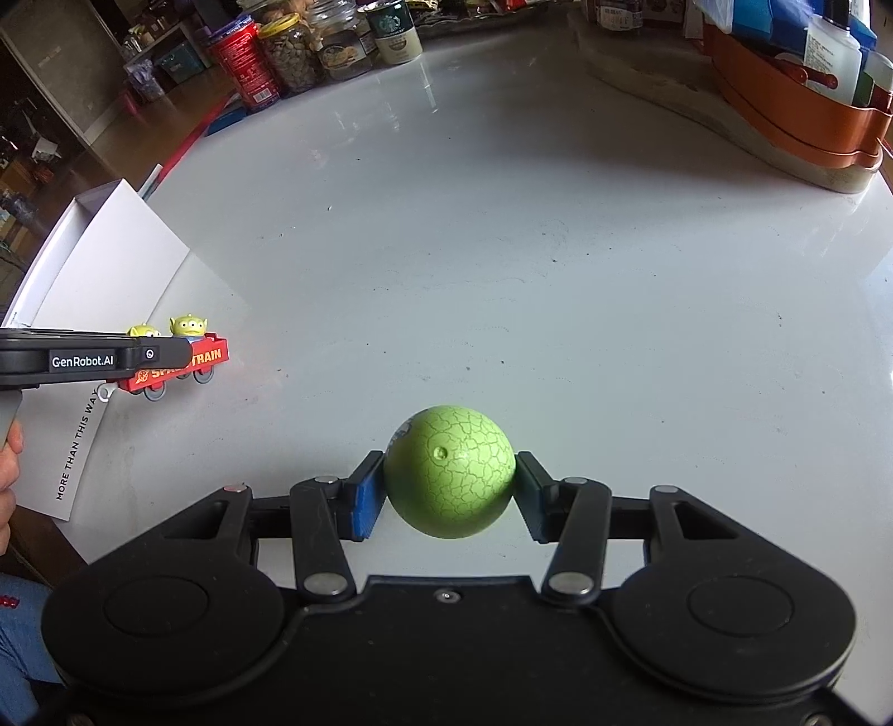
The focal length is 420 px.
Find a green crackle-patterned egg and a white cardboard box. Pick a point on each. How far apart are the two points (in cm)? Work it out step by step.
Green crackle-patterned egg: pixel (447, 459), depth ~ 11.0 cm
White cardboard box: pixel (106, 263), depth ~ 27.6 cm
Difference in the image plane ~ 33.8 cm
Depth difference = 27.6 - 11.0 = 16.6 cm
Distance = sqrt(difference in the image plane**2 + depth difference**2) = sqrt(33.8**2 + 16.6**2) = 37.7 cm
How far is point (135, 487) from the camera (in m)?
0.260
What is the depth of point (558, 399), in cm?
21.8
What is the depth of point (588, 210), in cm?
26.7
